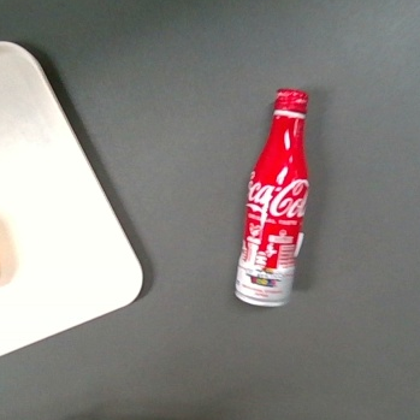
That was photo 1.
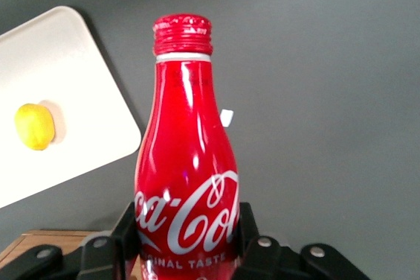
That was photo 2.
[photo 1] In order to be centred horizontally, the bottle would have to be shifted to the left.
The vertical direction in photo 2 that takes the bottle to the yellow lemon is up.
